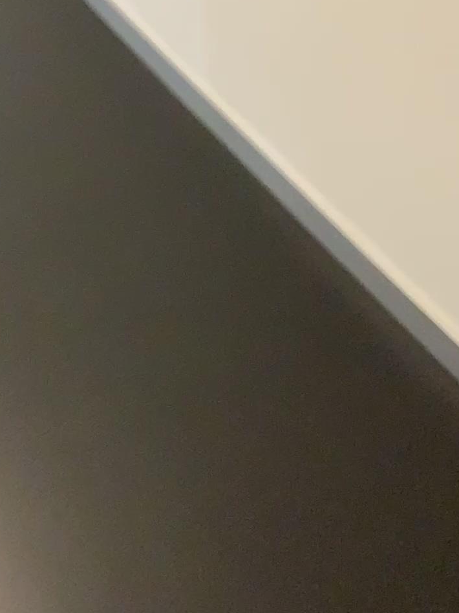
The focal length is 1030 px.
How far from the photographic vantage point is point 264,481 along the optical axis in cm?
154

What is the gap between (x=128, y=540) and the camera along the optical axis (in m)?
1.49

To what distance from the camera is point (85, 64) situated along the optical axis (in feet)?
7.39

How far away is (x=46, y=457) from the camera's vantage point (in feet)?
5.21

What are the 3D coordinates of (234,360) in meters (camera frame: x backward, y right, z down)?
(-1.69, 0.01, 0.09)

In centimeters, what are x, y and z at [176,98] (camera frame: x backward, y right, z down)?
(-214, -11, -44)

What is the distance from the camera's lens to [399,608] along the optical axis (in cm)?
141

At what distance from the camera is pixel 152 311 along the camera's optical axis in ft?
5.80

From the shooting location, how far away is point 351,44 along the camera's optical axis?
58.3 inches

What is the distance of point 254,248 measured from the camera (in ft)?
6.06

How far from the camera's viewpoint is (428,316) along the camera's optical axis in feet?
5.35

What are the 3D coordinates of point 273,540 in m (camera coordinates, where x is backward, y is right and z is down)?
(-1.48, 0.06, 0.32)
